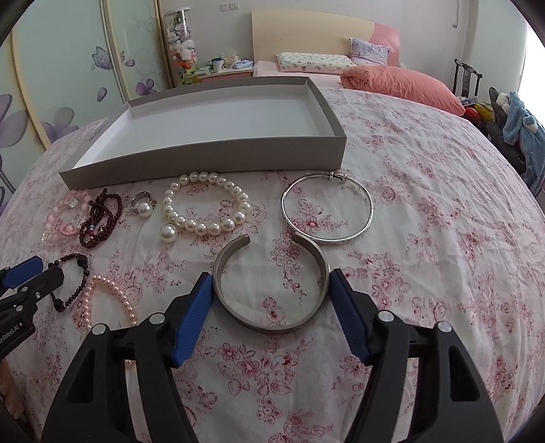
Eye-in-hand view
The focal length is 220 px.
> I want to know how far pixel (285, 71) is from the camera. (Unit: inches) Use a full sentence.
In camera coordinates, pixel (285, 71) has a depth of 54.3 in.
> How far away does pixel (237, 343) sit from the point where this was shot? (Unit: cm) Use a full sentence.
Pixel (237, 343) is at a depth of 10.2 cm.
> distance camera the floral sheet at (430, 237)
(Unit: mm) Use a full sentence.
The floral sheet at (430, 237) lies at roughly 137 mm from the camera.
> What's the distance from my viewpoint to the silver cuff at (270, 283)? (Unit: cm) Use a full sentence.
From where the picture was taken, the silver cuff at (270, 283) is about 12.4 cm away.
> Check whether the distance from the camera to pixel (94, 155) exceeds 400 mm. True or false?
false
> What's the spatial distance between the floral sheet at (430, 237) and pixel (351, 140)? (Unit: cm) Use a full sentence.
The floral sheet at (430, 237) and pixel (351, 140) sit about 13.7 cm from each other.
